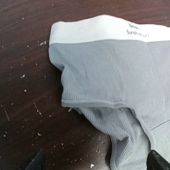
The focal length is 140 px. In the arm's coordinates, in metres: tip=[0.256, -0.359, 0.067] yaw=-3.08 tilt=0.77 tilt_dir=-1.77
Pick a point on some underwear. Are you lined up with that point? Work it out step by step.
Underwear: pixel (132, 80)
Where the gripper would land if lowered straight down: (84, 148)
Offset right in the picture ≈ 0.061 m
Offset up in the picture ≈ 0.084 m
Picture right, in the arm's axes = (cos(yaw), sin(yaw)) = (cos(-3.08), sin(-3.08)) = (-0.998, -0.062)
Picture up, in the arm's axes = (-sin(yaw), cos(yaw)) = (0.062, -0.998)
Move = offset right × picture right + offset up × picture up = 0.061 × (-0.998, -0.062) + 0.084 × (0.062, -0.998) = (-0.056, -0.088) m
Target = tip + move = (0.256, -0.359) + (-0.056, -0.088) = (0.200, -0.447) m
Distance to move = √((-0.056)² + (-0.088)²) = 0.104 m
Lined up (within 0.02 m)? 0.104 ≥ 0.02, so no
